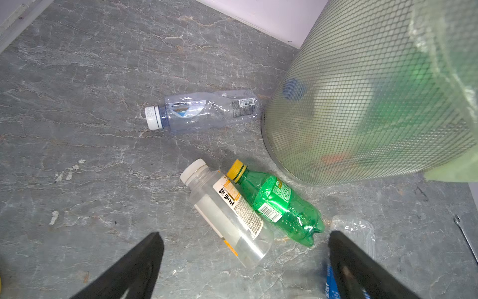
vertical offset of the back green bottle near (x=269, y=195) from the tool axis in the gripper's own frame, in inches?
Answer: Move the gripper 3.0 in down.
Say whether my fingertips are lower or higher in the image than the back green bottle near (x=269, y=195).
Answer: In the image, the fingertips appear lower than the back green bottle near (x=269, y=195).
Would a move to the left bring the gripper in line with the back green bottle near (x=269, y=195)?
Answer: no
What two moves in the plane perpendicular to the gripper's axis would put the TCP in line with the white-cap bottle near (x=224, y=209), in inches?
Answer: Move 0.8 in left and 3.0 in down.
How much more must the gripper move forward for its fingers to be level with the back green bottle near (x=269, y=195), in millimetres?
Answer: Estimated 123 mm.
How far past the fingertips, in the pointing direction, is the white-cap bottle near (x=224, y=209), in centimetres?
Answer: 9.9 cm ahead.
